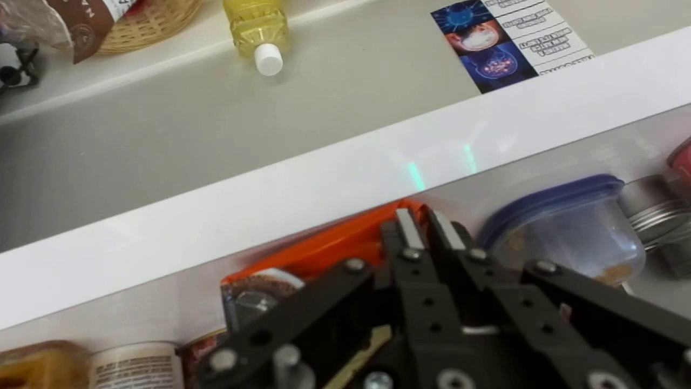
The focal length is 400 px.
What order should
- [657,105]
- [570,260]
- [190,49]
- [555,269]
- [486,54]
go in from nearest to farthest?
[555,269] → [657,105] → [570,260] → [486,54] → [190,49]

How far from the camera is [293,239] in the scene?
0.567 ft

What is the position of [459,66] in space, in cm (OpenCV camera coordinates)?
(13.4, -15.2, 46.4)

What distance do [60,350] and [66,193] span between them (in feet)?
1.081

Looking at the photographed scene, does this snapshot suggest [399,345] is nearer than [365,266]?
Yes

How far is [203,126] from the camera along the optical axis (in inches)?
18.77

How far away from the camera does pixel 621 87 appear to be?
0.574ft

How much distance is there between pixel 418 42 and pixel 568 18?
0.179 m

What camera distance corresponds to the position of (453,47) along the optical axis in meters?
0.477

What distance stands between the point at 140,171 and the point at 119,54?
7.41 inches

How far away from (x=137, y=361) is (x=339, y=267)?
0.166 meters

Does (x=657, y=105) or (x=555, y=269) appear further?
(x=657, y=105)

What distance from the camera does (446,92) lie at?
44.9 centimetres

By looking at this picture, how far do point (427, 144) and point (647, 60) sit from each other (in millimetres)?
105

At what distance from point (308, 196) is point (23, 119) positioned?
54.8 centimetres

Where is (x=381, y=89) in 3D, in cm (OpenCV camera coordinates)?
(4.2, -12.5, 46.4)

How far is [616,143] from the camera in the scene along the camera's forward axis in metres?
0.181

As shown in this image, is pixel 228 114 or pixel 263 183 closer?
pixel 263 183

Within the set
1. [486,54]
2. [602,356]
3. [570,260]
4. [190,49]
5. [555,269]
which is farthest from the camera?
[190,49]

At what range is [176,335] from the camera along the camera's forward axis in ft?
0.761

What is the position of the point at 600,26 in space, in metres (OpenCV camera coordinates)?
(0.297, -0.198, 0.462)

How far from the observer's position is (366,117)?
1.475 ft

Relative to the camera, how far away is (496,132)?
17.6 centimetres
